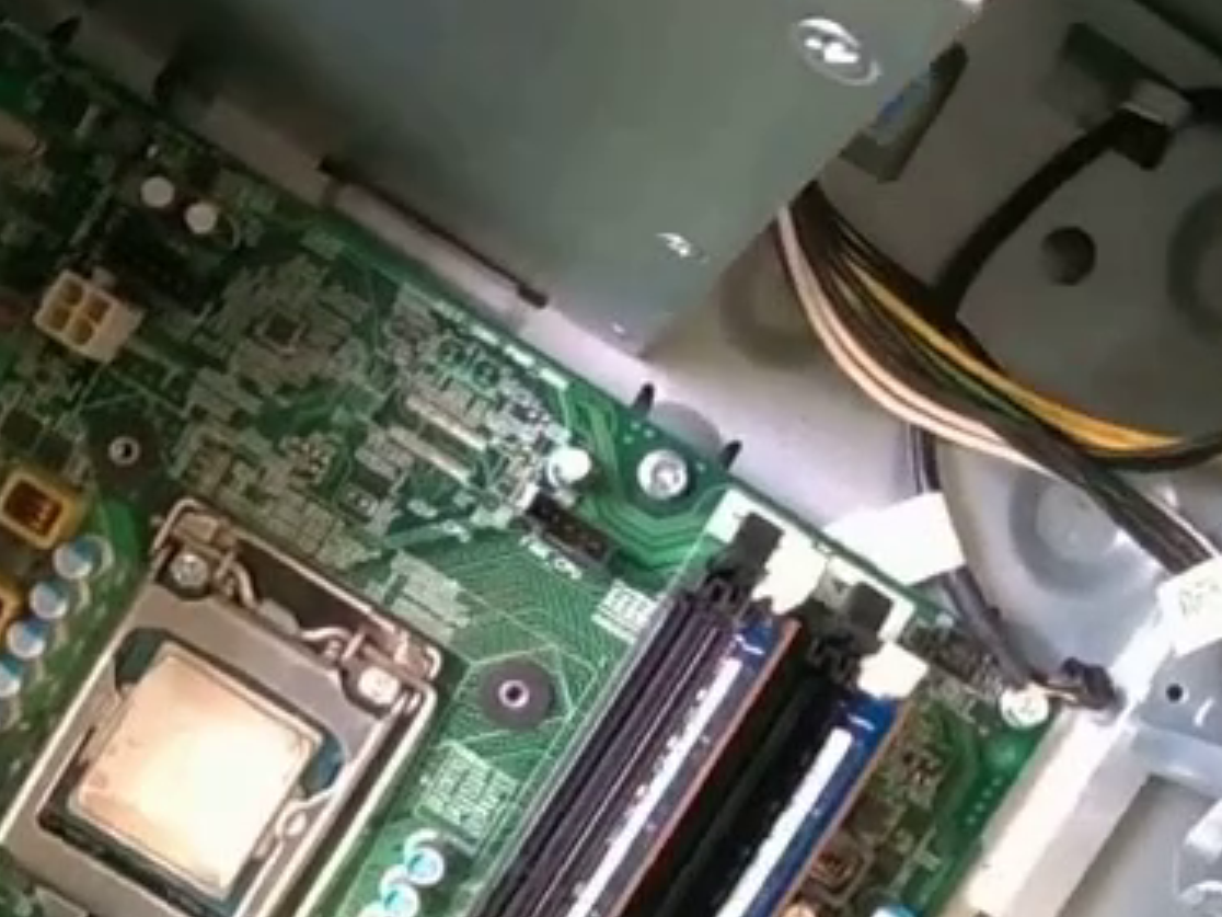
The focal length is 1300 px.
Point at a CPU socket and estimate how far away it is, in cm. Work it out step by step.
Location: (251, 714)
Edges: (89, 678), (359, 835)
Apparent size = sqrt((359 - 89)^2 + (835 - 678)^2) = 312 px
Actual size: about 5.0 cm
Distance = focal length * actual size / apparent size = 1300 * 5.0 / 312 = 20.8 cm
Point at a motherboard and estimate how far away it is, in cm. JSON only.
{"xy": [96, 708], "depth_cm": 21.0}
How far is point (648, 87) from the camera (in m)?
0.109
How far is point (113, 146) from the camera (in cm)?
20.8
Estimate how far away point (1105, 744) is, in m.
0.224
